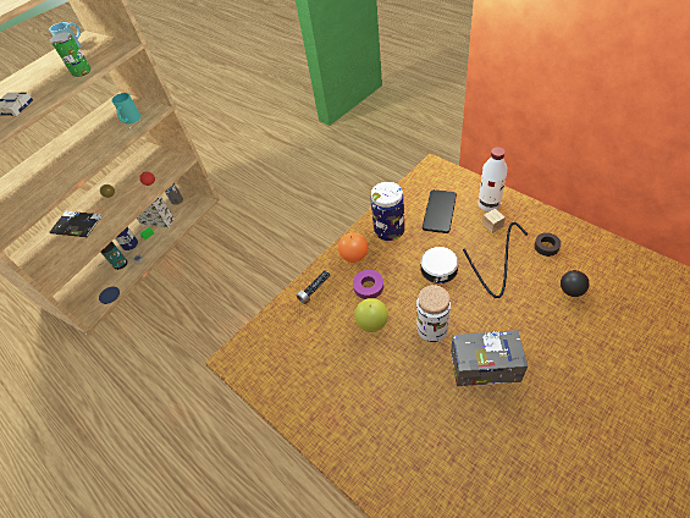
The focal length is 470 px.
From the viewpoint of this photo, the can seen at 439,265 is 103.7 cm away.
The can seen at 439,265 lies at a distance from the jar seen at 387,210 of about 17.0 cm.
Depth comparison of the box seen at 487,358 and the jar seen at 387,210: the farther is the jar.
